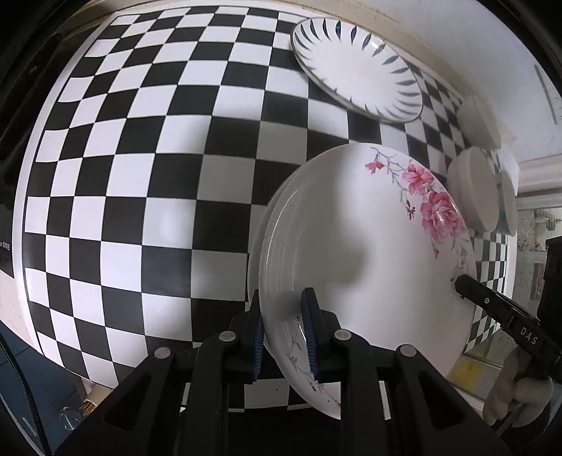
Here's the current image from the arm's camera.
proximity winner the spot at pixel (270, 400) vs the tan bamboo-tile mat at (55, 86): not found
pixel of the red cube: not found
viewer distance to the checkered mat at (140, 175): 6.1 inches
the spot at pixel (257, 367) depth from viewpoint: 2.8 inches
